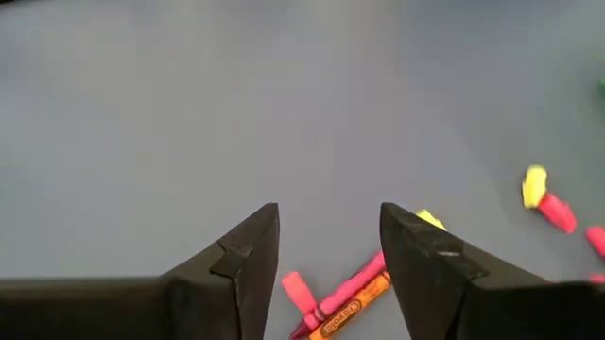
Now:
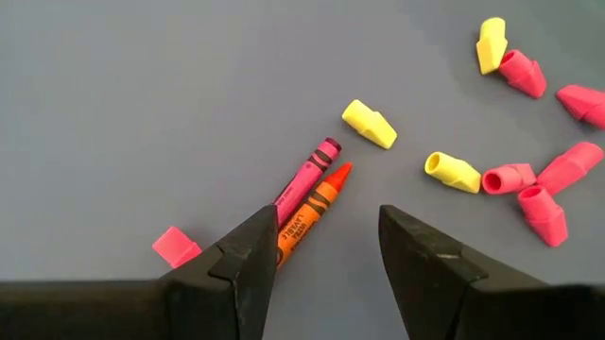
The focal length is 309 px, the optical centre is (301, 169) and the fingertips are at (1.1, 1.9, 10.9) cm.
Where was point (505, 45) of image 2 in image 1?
[544, 191]
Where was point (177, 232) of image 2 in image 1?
[298, 276]
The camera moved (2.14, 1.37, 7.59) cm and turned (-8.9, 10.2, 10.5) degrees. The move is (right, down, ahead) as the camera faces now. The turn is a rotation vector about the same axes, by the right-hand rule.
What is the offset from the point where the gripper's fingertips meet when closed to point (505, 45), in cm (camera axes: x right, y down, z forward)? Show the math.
In image 1: (544, 191)
Lens distortion: small
Without the rotation = (544, 191) rotated by (8.9, -10.2, -10.5) degrees = (463, 108)
Parallax in y = 108 - 45 = 63 px
Pixels from centre = 108 - 169 = -61 px
Depth = (focal length × move down - pixels from centre × move ahead) / parallax = (309 × 1.37 - (-61) × 7.59) / 63 = (423.33 - (-462.99)) / 63 = 886.32 / 63 = 14.1 cm
Right of the camera = (x - centre x) × depth / focal length = (505 - 301) × 14.1 / 309 = 9.3 cm
Down from the camera = (y - centre y) × depth / focal length = (45 - 169) × 14.1 / 309 = -5.7 cm
From the fingertips = (right, down, depth) - fingertips = (9.3, -5.7, 14.1) - (1.1, 1.9, 10.9) = (8.2, -7.6, 3.2) cm
Is that point where the fingertips would close? no
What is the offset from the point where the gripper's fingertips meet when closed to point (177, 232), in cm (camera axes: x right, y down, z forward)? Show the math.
In image 1: (298, 276)
Lens distortion: small
Without the rotation = (298, 276) rotated by (8.9, -10.2, -10.5) degrees = (259, 229)
Parallax in x = 259 - 177 = 82 px
Pixels from centre = 259 - 301 = -42 px
Depth = (focal length × move right - pixels from centre × move ahead) / parallax = (309 × 2.14 - (-42) × 7.59) / 82 = (661.26 - (-318.78)) / 82 = 980.04 / 82 = 12.0 cm
Right of the camera = (x - centre x) × depth / focal length = (177 - 301) × 12.0 / 309 = -4.8 cm
Down from the camera = (y - centre y) × depth / focal length = (232 - 169) × 12.0 / 309 = 2.4 cm
From the fingertips = (right, down, depth) - fingertips = (-4.8, 2.4, 12.0) - (1.1, 1.9, 10.9) = (-5.9, 0.5, 1.1) cm
Is that point where the fingertips would close? no
